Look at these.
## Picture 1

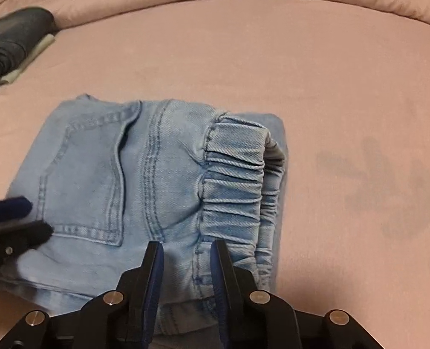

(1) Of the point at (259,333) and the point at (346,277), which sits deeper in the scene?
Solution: The point at (346,277) is further.
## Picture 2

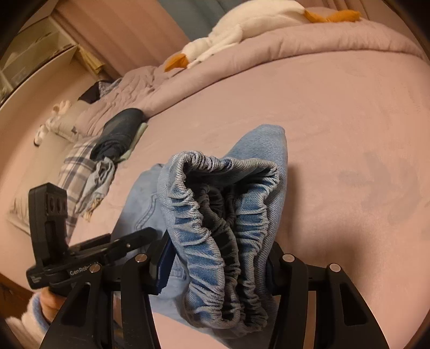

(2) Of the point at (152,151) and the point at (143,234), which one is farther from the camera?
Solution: The more distant is the point at (152,151).
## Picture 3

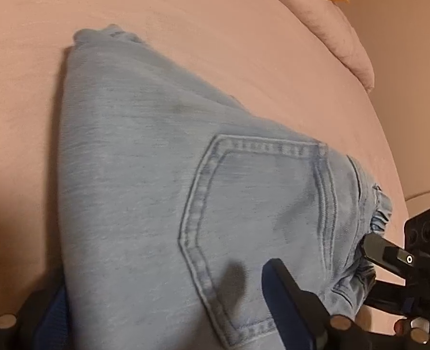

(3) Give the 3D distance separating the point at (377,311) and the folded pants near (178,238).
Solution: Roughly 35.5 cm.
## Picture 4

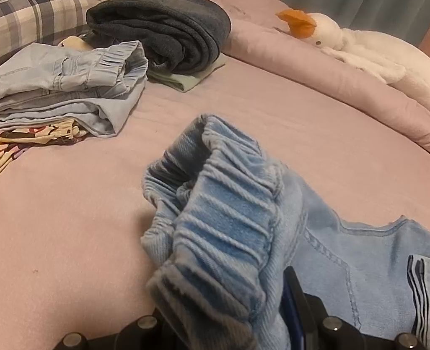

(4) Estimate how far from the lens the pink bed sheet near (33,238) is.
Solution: About 15.2 cm from the camera.
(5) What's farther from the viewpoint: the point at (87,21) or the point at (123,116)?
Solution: I'd go with the point at (87,21).
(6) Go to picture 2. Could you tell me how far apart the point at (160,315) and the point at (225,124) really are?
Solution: The distance is about 32.8 cm.
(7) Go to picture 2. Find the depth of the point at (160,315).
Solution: Looks like 15.5 cm.
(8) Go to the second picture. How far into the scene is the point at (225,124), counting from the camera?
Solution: 29.9 cm, roughly.
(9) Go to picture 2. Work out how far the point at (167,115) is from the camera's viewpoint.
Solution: It's about 52.7 cm away.
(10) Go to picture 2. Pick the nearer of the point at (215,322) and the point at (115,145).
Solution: The point at (215,322) is the nearer one.
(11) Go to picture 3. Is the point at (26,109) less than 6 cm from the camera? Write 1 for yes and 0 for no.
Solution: 0
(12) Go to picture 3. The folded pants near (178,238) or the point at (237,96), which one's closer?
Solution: The nearer one is the folded pants near (178,238).
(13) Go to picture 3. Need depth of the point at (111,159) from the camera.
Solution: Somewhere near 10.4 cm.
